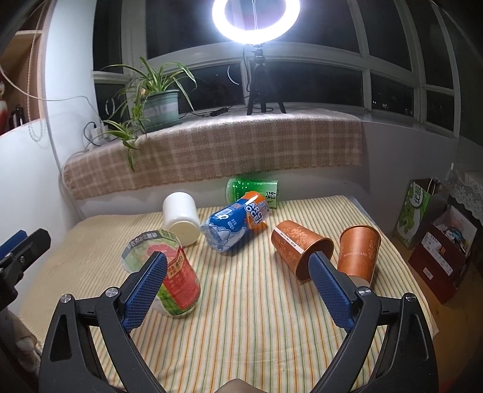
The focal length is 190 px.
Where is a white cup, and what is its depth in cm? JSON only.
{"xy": [181, 220], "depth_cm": 30.5}
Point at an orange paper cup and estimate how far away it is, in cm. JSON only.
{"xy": [294, 242], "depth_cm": 24.0}
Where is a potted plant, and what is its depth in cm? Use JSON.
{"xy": [151, 88], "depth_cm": 43.9}
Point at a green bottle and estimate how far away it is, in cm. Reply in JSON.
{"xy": [237, 186], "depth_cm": 41.0}
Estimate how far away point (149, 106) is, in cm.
45.3
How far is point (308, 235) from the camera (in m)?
0.24
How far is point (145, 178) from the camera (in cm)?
44.4
